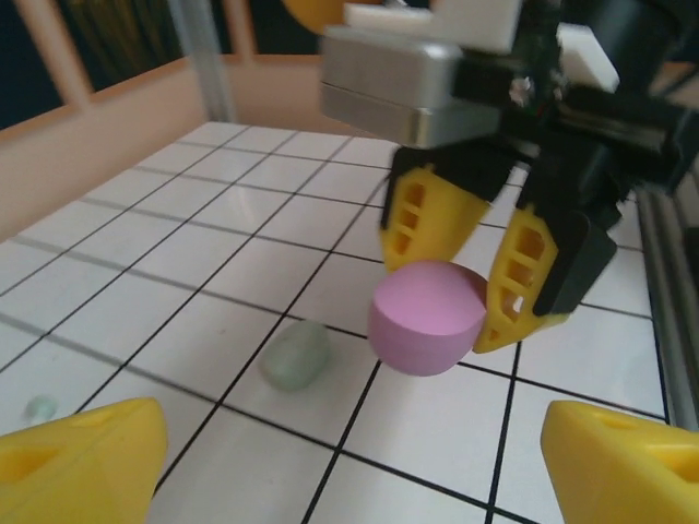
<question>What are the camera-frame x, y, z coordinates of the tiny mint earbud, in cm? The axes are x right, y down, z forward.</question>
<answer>(-23.0, 10.9, 32.1)</answer>
